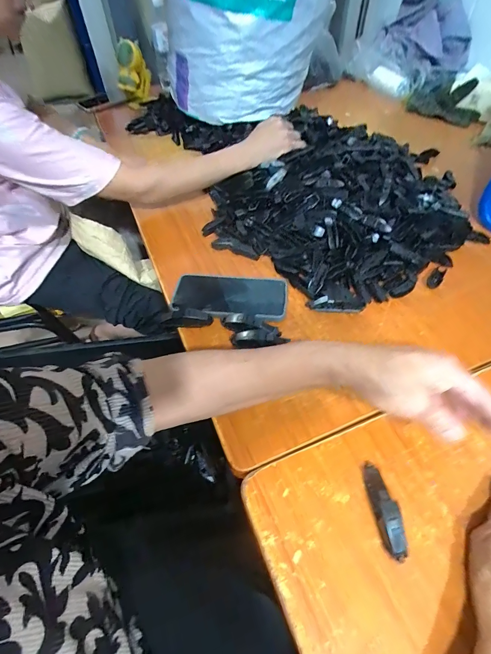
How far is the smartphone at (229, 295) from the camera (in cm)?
48.3
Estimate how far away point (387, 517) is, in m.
0.30
